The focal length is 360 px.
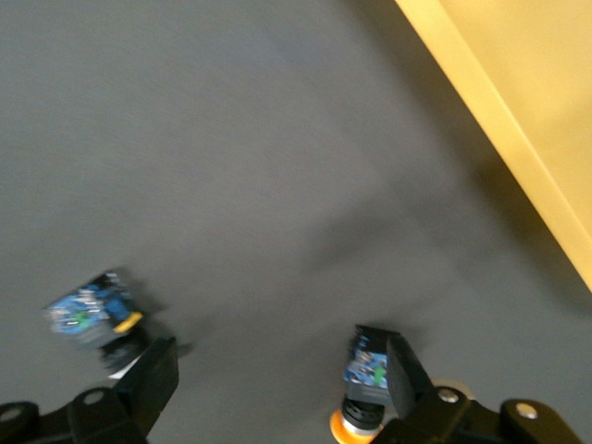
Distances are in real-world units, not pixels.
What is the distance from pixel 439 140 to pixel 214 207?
14.2 cm

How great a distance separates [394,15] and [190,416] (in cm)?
30.8

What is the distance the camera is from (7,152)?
8.61 inches

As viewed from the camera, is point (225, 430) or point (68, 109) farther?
point (225, 430)

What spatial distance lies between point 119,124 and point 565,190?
0.270 metres

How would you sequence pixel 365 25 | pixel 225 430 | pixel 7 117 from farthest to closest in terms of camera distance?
1. pixel 225 430
2. pixel 7 117
3. pixel 365 25

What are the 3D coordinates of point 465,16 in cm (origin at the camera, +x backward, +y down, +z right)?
(-18.7, -10.9, 8.8)

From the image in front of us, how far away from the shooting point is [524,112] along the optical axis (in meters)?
0.200

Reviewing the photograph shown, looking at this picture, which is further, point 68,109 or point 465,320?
point 465,320

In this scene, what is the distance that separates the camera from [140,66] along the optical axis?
0.202 metres

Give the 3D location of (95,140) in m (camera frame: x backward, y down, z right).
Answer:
(-0.215, -0.050, -0.123)

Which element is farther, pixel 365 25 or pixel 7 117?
pixel 7 117

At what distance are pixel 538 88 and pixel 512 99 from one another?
1.5cm

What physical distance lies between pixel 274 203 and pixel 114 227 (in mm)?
106

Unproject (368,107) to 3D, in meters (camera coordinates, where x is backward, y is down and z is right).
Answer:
(-0.204, -0.066, 0.040)

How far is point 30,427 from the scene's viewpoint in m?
0.097

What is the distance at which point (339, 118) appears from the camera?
0.207 meters

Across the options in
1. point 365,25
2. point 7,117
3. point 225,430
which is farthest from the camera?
point 225,430

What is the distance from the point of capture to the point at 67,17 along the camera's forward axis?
0.642ft

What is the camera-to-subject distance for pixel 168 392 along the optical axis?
0.142 meters

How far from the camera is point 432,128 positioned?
20.6cm

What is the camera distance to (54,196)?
22.7 centimetres

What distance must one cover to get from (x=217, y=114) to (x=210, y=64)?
0.089 ft
